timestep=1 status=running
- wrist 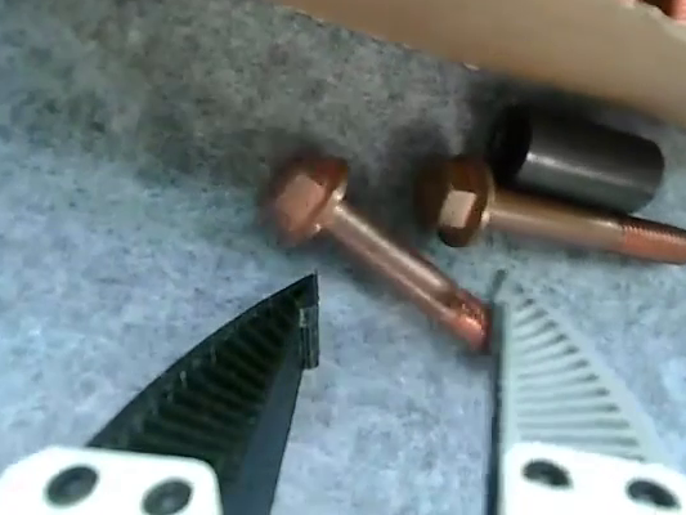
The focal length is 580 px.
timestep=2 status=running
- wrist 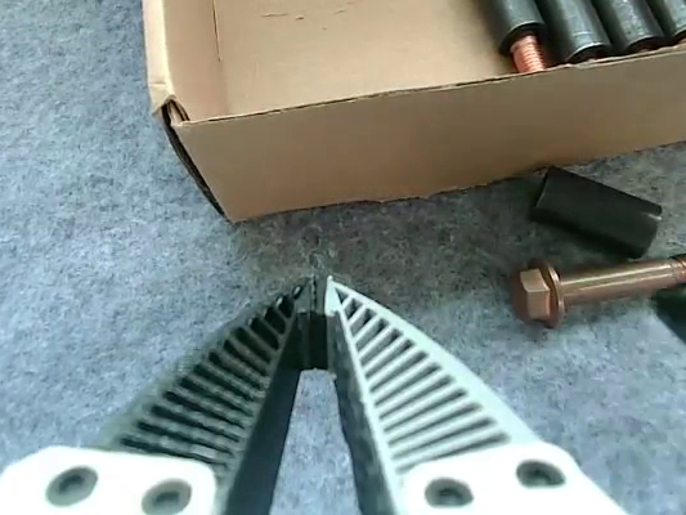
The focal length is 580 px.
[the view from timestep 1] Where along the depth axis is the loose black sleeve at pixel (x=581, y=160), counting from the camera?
Estimated at 118 mm.

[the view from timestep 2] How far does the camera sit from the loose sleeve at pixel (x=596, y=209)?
Roughly 166 mm.

